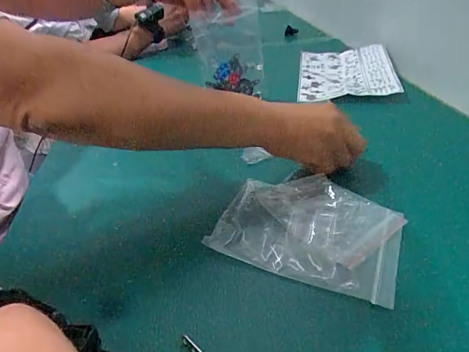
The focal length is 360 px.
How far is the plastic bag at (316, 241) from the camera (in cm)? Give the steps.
Edge pixels: (201, 240), (395, 299)
Real size ≈ 19.3 cm
Size in the image = √((395 − 201)² + (299 − 240)²) = 203 px
Distance from the camera = focal length × real size ÷ size in the image = 360 × 19.3 ÷ 203 = 34.2 cm
